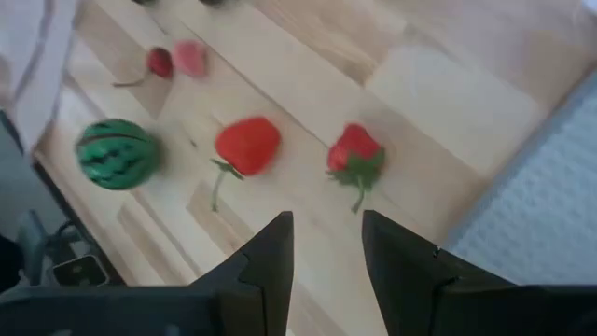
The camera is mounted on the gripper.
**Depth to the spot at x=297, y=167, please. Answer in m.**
It's 0.217 m away.

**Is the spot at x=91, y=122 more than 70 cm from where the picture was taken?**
Nope

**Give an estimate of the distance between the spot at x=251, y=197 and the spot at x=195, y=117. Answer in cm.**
I get 8.7 cm.

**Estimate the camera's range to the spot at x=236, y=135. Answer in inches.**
The depth is 8.0 in.

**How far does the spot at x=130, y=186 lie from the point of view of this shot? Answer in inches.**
Estimated at 10.2 in.

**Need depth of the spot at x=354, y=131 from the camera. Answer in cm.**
17.1 cm from the camera.

